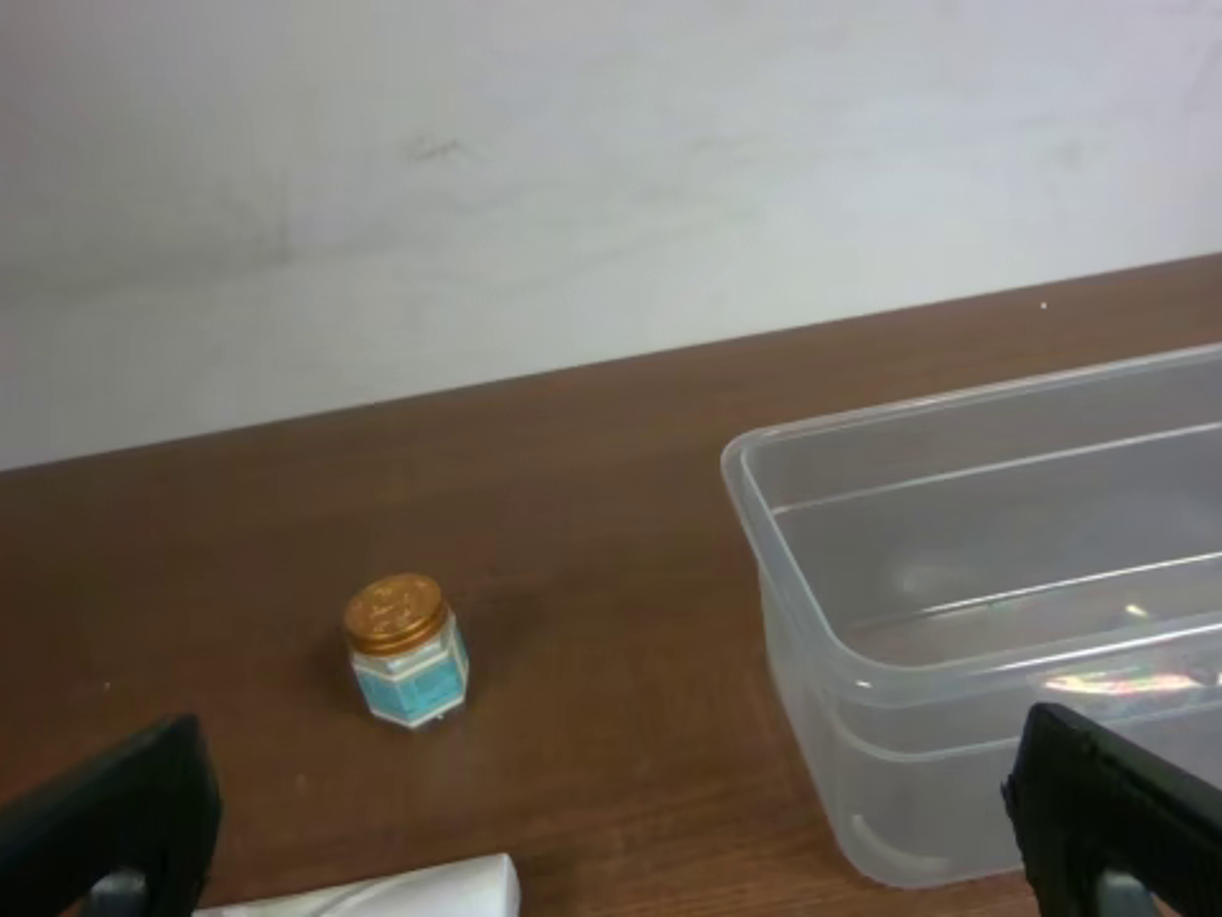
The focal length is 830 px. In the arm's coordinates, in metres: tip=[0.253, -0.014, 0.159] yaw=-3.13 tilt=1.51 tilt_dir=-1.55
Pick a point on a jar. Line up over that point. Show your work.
Jar: at (411, 671)
Going straight down, the gripper lands: below the picture
Gap right in the picture ≈ -0.099 m
Gap up in the picture ≈ 0.169 m
Picture right, in the arm's axes = (cos(yaw), sin(yaw)) = (cos(-3.13), sin(-3.13)) = (-1.000, -0.012)
Picture up, in the arm's axes = (-sin(yaw), cos(yaw)) = (0.012, -1.000)
Move = gap right × picture right + gap up × picture up = -0.099 × (-1.000, -0.012) + 0.169 × (0.012, -1.000) = (0.101, -0.168) m
Goal = tip + move = (0.253, -0.014) + (0.101, -0.168) = (0.354, -0.182) m
Length of the move = √(0.101² + (-0.168)²) = 0.196 m
Lined up already (within 0.02 m)? 0.196 ≥ 0.02, so no
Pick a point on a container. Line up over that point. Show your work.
Container: at (1118, 538)
Going straight down, the gripper lands: below the picture
Gap right in the picture ≈ 0.190 m
Gap up in the picture ≈ 0.217 m
Picture right, in the arm's axes = (cos(yaw), sin(yaw)) = (cos(-3.13), sin(-3.13)) = (-1.000, -0.012)
Picture up, in the arm's axes = (-sin(yaw), cos(yaw)) = (0.012, -1.000)
Move = gap right × picture right + gap up × picture up = 0.190 × (-1.000, -0.012) + 0.217 × (0.012, -1.000) = (-0.187, -0.219) m
Goal = tip + move = (0.253, -0.014) + (-0.187, -0.219) = (0.066, -0.233) m
Length of the move = √((-0.187)² + (-0.219)²) = 0.288 m
Lined up already (within 0.02 m)? 0.288 ≥ 0.02, so no
